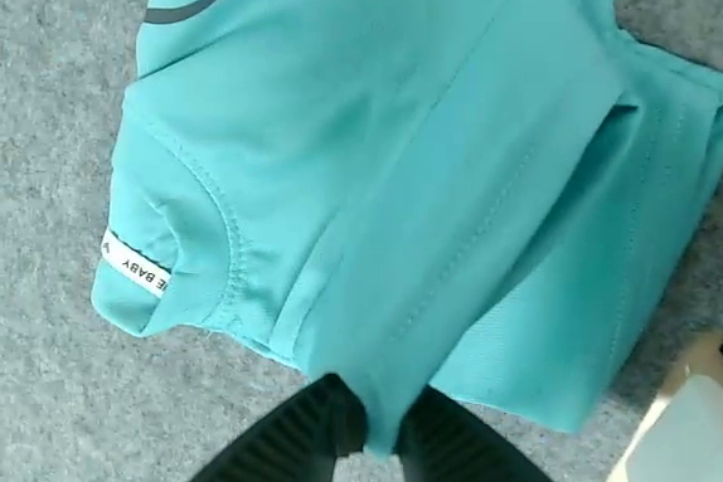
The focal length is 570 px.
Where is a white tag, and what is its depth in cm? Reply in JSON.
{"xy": [132, 264], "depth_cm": 20.7}
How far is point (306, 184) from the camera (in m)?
0.189
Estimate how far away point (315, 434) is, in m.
0.107
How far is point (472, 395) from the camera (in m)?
0.188
